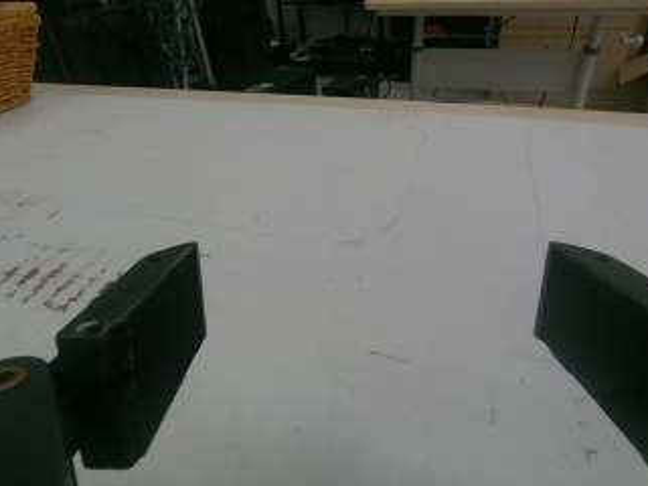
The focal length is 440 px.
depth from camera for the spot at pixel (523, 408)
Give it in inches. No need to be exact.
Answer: Estimated at 6 inches.
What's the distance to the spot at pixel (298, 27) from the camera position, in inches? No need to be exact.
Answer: Its depth is about 123 inches.
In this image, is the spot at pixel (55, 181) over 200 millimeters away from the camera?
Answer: yes
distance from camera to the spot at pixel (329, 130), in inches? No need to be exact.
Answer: 14 inches from the camera.
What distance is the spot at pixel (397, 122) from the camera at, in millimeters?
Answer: Approximately 352 millimeters.
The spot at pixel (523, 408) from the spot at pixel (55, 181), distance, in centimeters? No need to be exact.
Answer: Somewhere around 31 centimeters.
